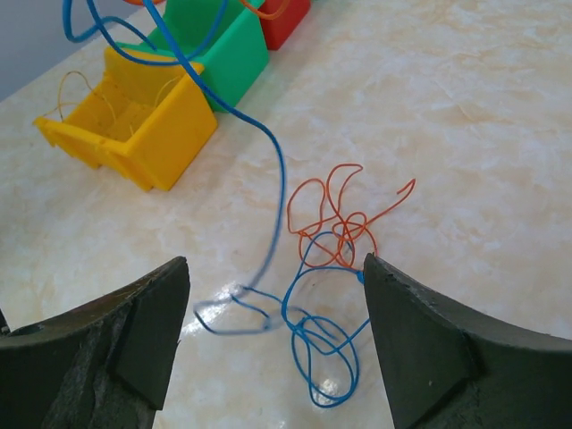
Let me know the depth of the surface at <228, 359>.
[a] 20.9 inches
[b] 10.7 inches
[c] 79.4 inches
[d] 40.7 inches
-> b
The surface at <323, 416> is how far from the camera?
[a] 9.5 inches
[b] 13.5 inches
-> a
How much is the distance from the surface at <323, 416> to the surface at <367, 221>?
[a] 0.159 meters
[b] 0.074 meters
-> a
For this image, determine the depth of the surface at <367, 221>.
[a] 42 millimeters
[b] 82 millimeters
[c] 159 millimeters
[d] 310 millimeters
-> d
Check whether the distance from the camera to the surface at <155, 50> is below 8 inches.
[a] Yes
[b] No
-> b
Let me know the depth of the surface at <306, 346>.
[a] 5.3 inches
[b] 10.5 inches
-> b
